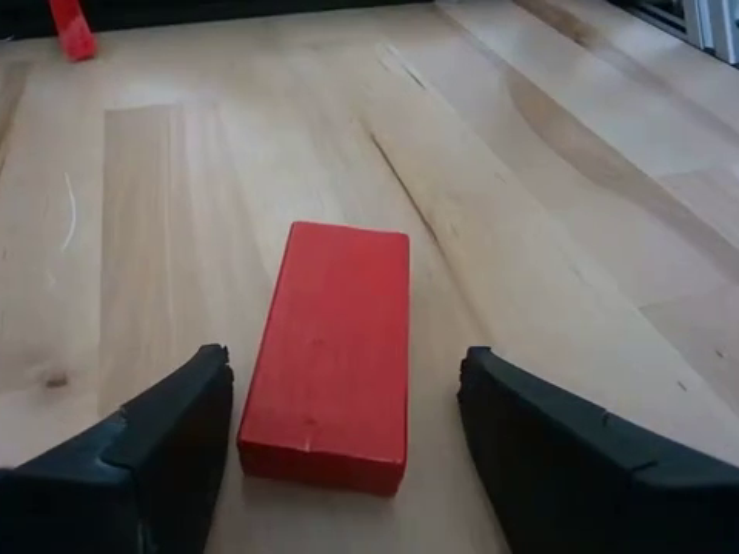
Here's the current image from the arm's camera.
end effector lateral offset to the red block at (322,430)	Left: 6 millimeters.
